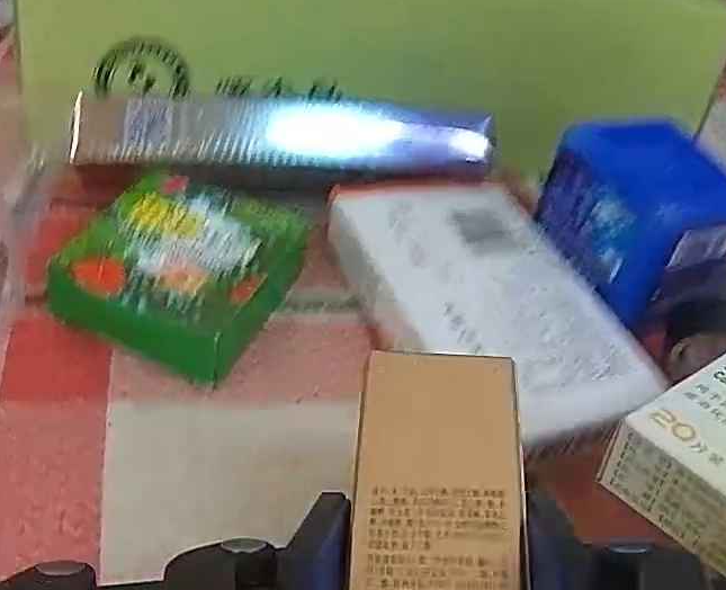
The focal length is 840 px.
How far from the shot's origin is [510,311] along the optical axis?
0.239 m

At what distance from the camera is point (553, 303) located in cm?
24.4

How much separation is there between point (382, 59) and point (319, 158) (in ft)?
0.152

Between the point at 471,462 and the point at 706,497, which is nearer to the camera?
the point at 471,462

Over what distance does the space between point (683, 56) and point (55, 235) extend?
24.1cm

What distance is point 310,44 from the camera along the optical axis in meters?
0.283

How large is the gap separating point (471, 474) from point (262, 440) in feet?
0.297

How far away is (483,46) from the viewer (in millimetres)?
290

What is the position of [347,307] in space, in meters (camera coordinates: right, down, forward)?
(-0.005, 0.004, 0.263)

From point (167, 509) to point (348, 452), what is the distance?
51 mm

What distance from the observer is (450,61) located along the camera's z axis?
29.3 centimetres

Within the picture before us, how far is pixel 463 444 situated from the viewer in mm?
146

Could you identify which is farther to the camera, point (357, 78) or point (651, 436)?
point (357, 78)

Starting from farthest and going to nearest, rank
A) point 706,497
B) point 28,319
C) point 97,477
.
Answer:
point 28,319 > point 97,477 > point 706,497

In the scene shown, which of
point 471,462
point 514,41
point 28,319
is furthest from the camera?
point 514,41

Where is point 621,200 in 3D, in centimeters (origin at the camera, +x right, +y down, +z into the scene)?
(7.9, -2.9, 24.6)

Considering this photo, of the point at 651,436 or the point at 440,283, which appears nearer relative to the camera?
the point at 651,436

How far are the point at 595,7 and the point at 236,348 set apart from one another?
17.5 cm

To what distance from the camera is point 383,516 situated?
13.7 cm

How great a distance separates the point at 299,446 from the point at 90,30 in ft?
0.522

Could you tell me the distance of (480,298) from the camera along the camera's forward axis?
0.241m

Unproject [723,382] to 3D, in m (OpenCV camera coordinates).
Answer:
(0.087, 0.021, 0.189)

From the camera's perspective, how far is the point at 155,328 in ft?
0.739
